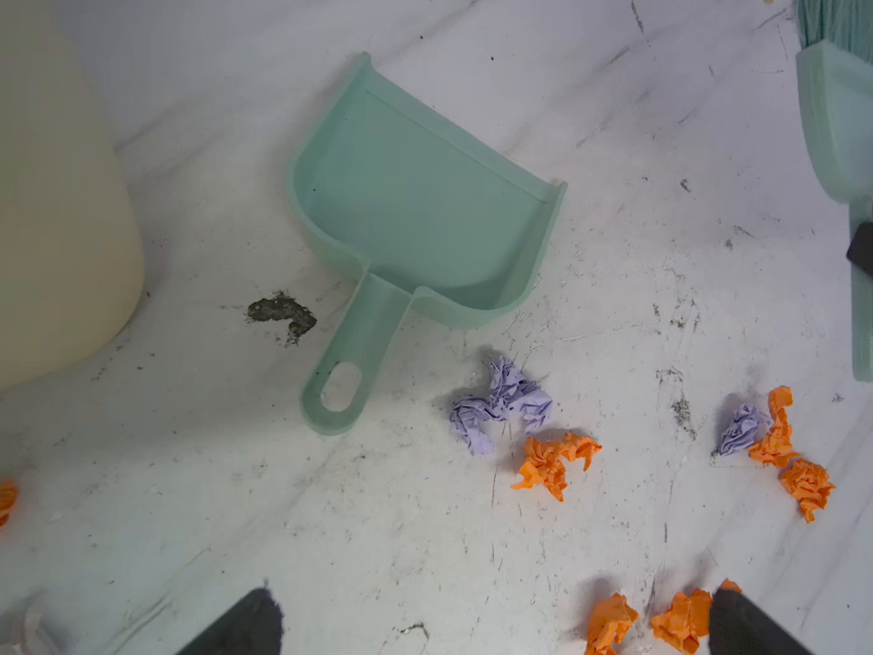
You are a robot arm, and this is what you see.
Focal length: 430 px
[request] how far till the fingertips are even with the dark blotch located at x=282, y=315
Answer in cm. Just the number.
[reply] 15.5
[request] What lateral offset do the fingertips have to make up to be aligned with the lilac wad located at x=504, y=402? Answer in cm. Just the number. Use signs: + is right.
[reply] 0.6
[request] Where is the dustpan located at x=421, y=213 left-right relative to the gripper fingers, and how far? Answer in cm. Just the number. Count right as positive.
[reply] -4.4
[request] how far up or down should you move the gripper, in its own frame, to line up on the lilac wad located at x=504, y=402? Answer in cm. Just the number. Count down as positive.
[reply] 3.6
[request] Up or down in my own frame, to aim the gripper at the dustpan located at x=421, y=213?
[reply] up
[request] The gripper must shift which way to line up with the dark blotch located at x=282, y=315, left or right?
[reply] left
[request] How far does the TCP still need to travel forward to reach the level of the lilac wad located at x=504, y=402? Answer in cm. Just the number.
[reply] 14.8
